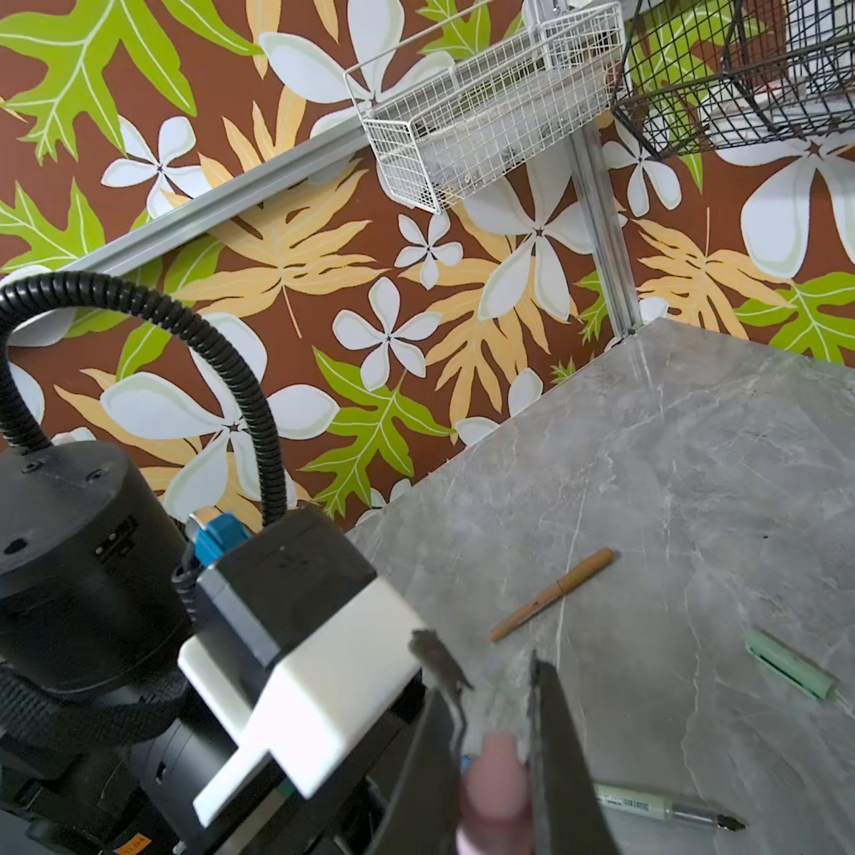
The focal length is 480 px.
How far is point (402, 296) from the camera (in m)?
0.669
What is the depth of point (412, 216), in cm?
64.0
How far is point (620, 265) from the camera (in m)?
0.768
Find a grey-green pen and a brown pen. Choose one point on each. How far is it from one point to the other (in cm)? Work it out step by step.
Grey-green pen: pixel (641, 803), depth ≈ 30.8 cm
Brown pen: pixel (593, 565), depth ≈ 45.8 cm
Difference in the image plane ≈ 10.2 cm
Depth difference = 45.8 - 30.8 = 15.0 cm
Straight-line distance = √(difference in the image plane² + depth difference²) = √(10.2² + 15.0²) = 18.1 cm
